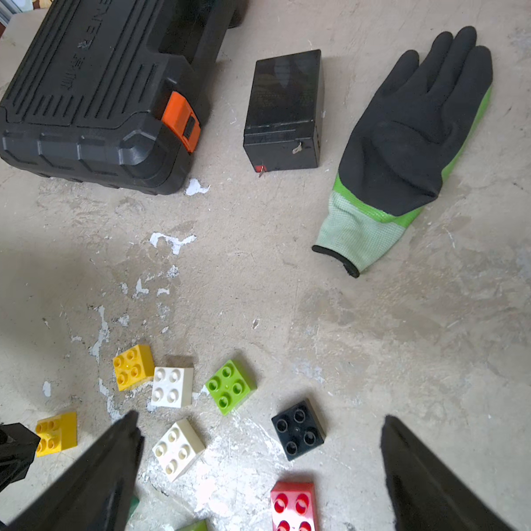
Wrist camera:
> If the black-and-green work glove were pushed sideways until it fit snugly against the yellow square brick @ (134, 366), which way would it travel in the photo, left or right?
left
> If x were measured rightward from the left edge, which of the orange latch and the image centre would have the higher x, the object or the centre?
the centre
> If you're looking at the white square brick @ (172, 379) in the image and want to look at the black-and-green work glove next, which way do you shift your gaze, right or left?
right
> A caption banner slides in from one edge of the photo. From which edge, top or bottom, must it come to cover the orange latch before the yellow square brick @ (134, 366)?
top
